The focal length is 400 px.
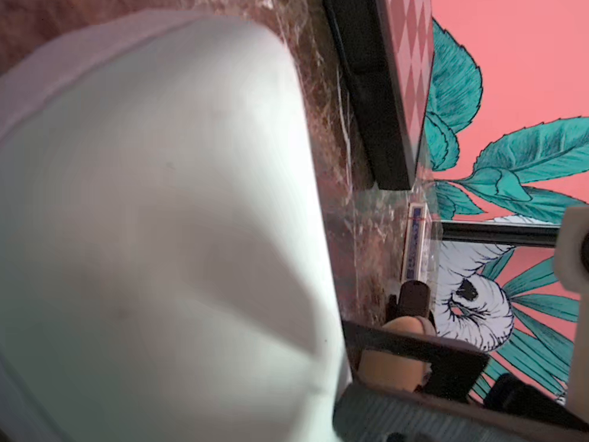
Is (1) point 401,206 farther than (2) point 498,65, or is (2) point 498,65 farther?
(2) point 498,65

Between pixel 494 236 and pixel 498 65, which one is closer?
pixel 498 65

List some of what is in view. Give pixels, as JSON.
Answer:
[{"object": "sleeve", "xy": [126, 265]}]

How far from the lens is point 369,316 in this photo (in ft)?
1.132

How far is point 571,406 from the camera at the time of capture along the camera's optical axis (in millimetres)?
161

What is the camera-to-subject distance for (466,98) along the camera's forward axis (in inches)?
22.72

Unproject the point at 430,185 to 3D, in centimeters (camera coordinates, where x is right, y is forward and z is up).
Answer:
(20.9, 66.7, 5.2)

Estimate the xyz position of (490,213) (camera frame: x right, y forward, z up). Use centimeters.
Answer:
(38.1, 85.4, 1.2)

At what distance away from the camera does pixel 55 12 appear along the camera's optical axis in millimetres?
81

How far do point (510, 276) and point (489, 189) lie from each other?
0.653 ft

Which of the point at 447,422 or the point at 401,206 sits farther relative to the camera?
the point at 401,206

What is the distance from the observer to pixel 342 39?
0.769ft

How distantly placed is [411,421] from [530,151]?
64.9 centimetres

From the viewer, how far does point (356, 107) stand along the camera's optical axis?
27.5cm

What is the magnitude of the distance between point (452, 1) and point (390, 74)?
0.265 meters

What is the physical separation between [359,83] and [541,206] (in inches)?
26.67

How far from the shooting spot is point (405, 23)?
0.885 ft

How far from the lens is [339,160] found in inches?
10.05
